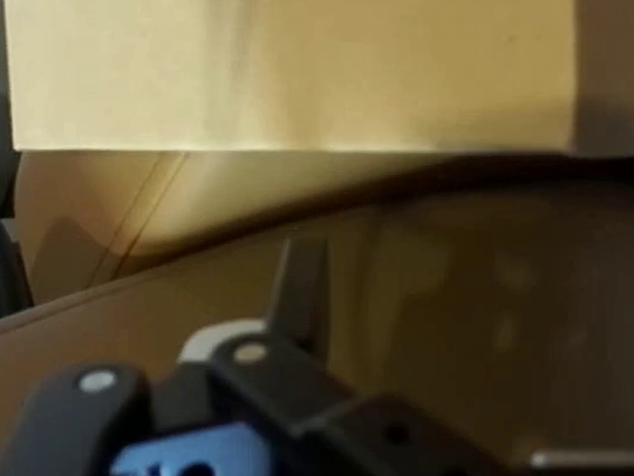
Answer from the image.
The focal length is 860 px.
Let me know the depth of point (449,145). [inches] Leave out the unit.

5.5

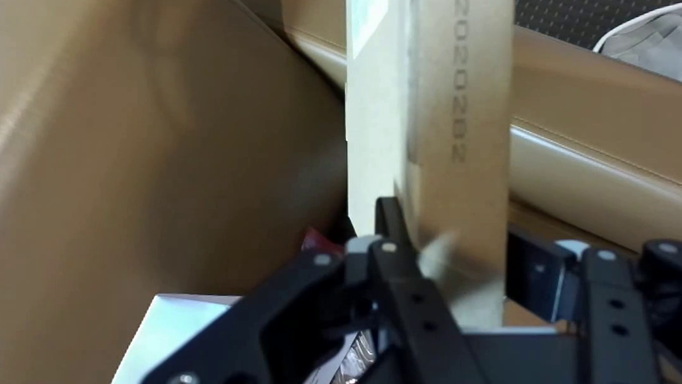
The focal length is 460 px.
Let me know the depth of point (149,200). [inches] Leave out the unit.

16.8

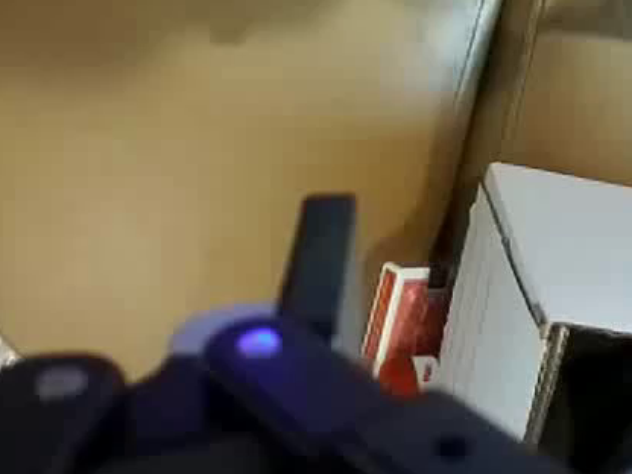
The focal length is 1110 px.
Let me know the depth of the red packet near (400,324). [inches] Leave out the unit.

28.6

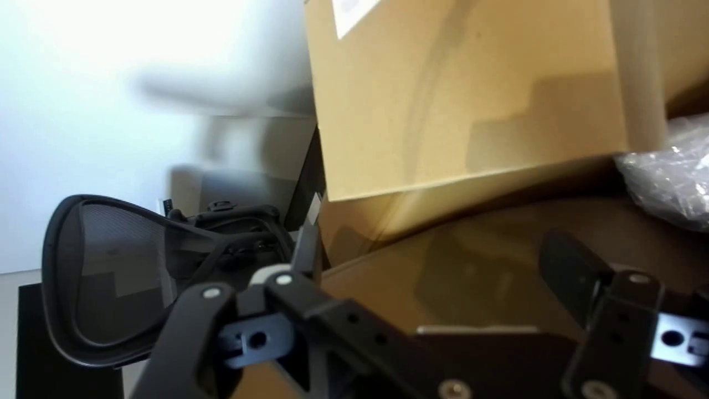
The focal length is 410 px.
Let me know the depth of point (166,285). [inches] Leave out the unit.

40.6

